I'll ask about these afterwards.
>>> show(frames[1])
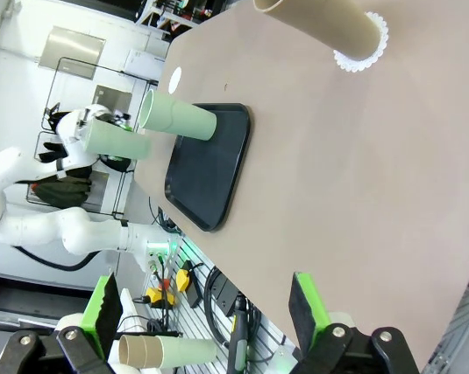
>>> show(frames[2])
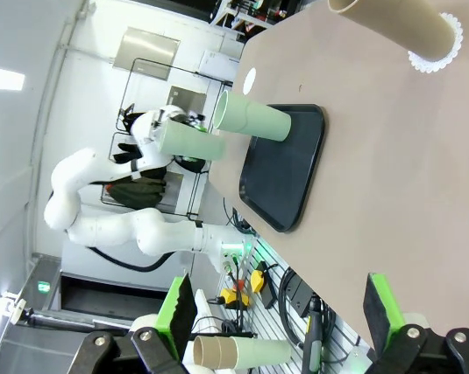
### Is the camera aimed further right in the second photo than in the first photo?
no

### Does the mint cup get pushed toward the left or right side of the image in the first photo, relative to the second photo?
left

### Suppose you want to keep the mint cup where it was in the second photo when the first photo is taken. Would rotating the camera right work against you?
yes

